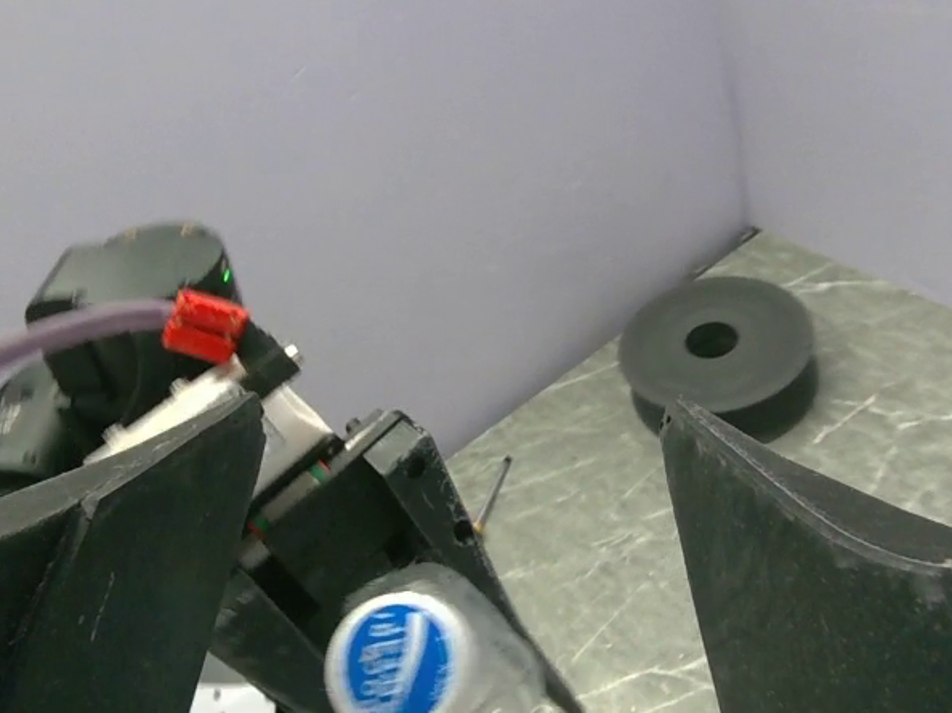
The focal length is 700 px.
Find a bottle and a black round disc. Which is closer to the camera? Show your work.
Bottle: pixel (428, 652), depth ≈ 15.0 cm
Black round disc: pixel (715, 343), depth ≈ 74.8 cm
Comparison: 15.0 < 74.8
Answer: bottle
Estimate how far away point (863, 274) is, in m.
0.810
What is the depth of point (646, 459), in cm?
73.4
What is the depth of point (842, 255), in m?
0.835
